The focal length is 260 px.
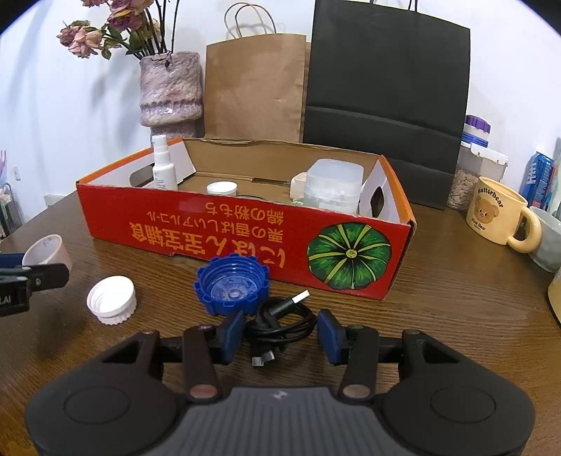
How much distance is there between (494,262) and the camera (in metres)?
0.256

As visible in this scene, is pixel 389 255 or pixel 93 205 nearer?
pixel 389 255

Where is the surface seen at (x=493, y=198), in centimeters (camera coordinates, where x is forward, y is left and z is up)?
(28.0, -30.8, 8.1)

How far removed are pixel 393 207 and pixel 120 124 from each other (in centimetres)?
73.6

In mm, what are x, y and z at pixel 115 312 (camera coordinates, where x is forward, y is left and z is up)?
(154, 117, -41)

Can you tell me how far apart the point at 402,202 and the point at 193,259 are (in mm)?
189

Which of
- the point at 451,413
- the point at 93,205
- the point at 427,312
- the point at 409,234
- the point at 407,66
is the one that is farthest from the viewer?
the point at 407,66

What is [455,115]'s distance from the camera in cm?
29.3

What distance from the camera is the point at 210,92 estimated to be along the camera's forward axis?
436 millimetres

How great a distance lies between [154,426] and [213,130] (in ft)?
1.740

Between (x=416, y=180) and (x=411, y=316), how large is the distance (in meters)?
0.273

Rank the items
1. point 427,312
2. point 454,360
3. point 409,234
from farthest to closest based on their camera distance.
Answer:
point 427,312 > point 409,234 > point 454,360

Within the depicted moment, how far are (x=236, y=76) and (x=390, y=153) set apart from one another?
310 mm

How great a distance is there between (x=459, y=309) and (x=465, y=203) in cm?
28.1

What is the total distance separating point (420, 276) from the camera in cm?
23.0

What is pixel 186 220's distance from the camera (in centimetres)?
20.0

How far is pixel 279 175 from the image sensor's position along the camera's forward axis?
0.398 m

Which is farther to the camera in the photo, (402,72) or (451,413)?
(402,72)

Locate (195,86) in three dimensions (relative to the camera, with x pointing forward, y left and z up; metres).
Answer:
(0.417, 0.170, 0.330)

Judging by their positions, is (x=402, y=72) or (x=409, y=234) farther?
(x=402, y=72)

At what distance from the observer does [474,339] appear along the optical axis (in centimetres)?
16.2

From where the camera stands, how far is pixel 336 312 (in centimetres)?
18.9

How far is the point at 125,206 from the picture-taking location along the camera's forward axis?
209mm
